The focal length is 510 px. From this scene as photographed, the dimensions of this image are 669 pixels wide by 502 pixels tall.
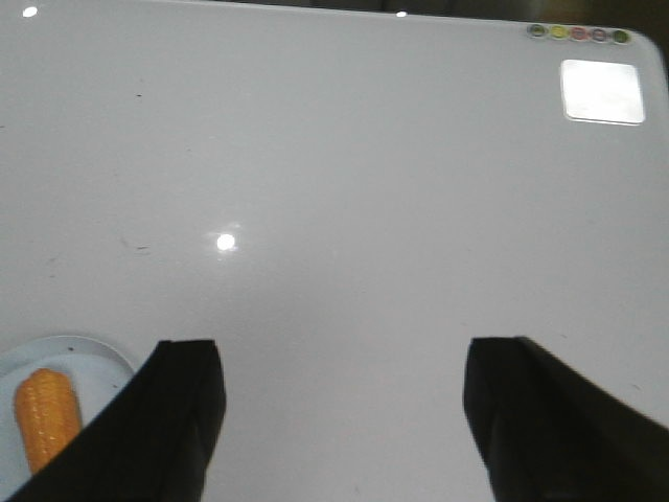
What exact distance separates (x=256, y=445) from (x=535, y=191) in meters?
0.401

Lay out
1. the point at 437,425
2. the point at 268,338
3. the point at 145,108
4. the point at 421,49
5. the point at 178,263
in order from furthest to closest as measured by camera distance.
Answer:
the point at 421,49 > the point at 145,108 > the point at 178,263 > the point at 268,338 > the point at 437,425

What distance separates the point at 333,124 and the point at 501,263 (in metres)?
0.256

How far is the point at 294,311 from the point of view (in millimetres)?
518

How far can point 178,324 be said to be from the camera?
1.676ft

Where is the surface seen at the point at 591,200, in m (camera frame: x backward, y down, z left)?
(-0.582, -0.043, -0.292)

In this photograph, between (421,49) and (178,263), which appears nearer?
(178,263)

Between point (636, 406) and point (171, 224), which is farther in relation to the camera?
point (171, 224)

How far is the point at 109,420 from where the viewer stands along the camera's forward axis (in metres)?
0.086

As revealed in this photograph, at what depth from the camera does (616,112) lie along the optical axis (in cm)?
64.2

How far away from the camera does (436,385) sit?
19.09 inches

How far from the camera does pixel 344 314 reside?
0.516m

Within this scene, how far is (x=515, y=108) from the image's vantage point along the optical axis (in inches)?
25.35

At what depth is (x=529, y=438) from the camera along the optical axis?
8.3 centimetres

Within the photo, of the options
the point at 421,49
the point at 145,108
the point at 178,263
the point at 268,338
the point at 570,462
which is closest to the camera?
the point at 570,462

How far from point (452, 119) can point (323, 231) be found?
222 mm

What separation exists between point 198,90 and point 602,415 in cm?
64.6

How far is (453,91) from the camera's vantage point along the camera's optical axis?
2.151ft

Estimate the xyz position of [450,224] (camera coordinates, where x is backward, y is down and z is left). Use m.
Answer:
(-0.566, -0.016, -0.131)

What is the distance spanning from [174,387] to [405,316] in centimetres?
43.6

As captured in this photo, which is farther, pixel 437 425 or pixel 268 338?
pixel 268 338

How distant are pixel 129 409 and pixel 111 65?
0.682 meters

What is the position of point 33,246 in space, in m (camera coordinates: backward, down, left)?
(-0.550, 0.008, 0.315)
